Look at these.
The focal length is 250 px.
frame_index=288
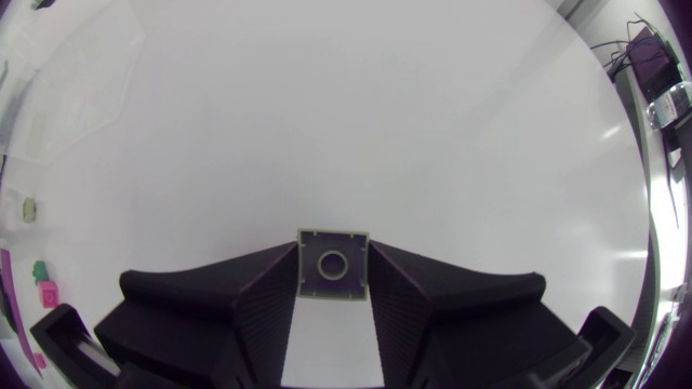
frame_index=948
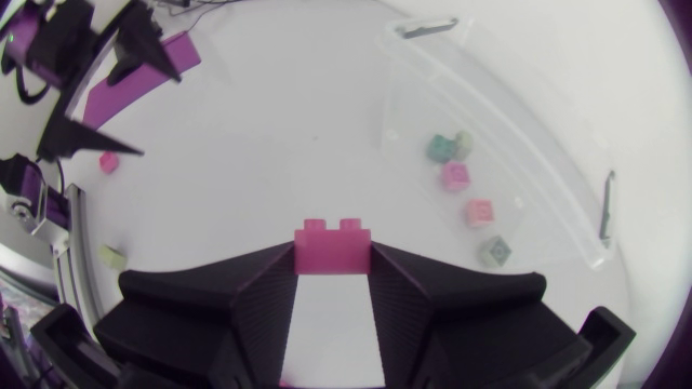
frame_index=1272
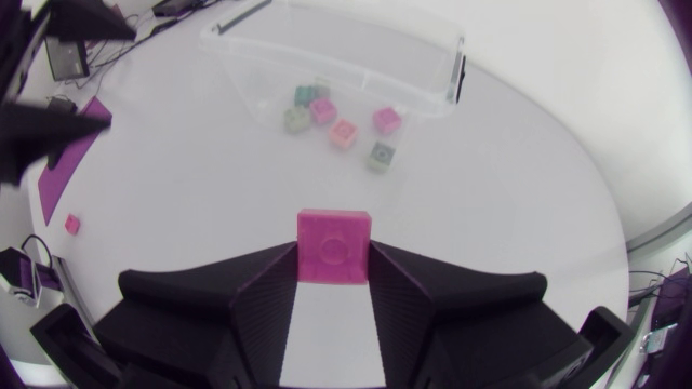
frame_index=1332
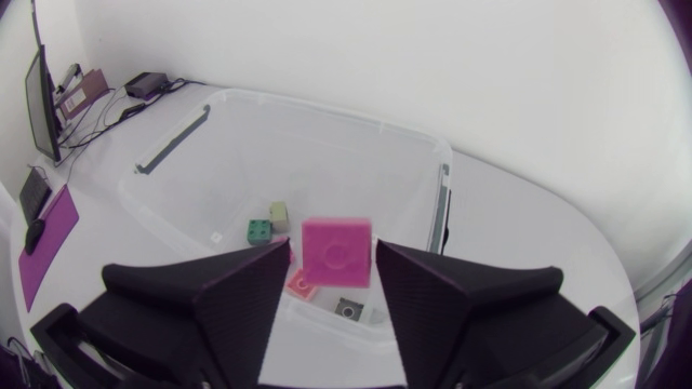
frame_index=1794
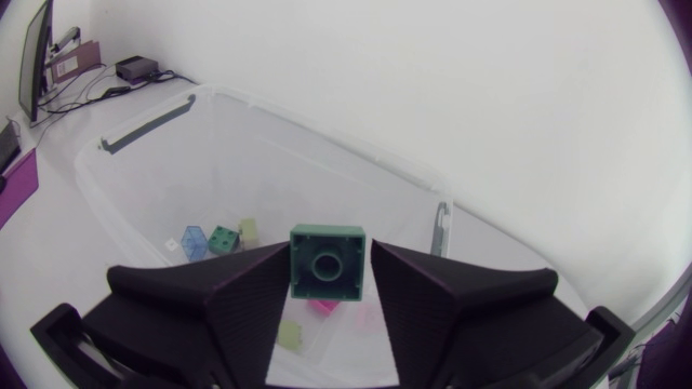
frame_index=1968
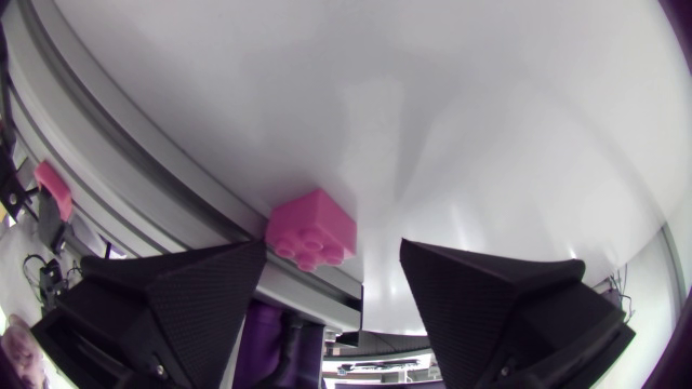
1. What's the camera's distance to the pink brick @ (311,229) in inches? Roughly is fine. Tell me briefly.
About 4 inches.
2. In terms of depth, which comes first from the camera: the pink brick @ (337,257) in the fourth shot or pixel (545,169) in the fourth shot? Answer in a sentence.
The pink brick @ (337,257) in the fourth shot is in front.
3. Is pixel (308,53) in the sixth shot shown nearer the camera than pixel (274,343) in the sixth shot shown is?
Yes
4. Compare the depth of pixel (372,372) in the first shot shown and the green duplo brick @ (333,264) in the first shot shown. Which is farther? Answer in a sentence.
I'd go with pixel (372,372) in the first shot shown.
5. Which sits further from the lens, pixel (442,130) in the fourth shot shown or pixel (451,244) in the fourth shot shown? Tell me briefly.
Pixel (442,130) in the fourth shot shown, by depth.
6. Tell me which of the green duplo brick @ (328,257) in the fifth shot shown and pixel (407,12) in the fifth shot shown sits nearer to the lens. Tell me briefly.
the green duplo brick @ (328,257) in the fifth shot shown
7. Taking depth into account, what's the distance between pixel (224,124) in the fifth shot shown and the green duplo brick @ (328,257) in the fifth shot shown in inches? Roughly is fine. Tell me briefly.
Looks like 8 inches.
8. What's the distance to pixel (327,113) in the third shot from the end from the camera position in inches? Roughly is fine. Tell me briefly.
10 inches, roughly.
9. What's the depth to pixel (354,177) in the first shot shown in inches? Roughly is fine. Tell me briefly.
Depth: 6 inches.
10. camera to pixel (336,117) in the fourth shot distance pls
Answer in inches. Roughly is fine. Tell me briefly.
10 inches, roughly.
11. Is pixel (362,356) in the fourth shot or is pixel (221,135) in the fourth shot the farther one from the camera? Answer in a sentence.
That would be pixel (221,135) in the fourth shot.
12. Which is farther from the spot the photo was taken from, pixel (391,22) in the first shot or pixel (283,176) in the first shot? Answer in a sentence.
That's pixel (391,22) in the first shot.
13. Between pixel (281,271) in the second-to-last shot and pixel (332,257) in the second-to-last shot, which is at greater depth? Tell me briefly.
Pixel (332,257) in the second-to-last shot, by depth.
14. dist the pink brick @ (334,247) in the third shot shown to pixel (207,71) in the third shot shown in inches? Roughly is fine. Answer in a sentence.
My estimate is 20 inches.
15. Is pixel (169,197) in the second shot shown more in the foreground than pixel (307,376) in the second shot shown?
No
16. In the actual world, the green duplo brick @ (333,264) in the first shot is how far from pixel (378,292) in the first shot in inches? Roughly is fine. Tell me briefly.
Around 1 inch, point to point.
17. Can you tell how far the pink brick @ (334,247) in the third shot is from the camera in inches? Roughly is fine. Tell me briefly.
Estimated at 4 inches.
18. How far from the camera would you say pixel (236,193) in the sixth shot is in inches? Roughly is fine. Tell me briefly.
Around 5 inches.
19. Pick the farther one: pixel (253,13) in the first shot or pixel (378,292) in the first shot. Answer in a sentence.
Pixel (253,13) in the first shot lies farther out.
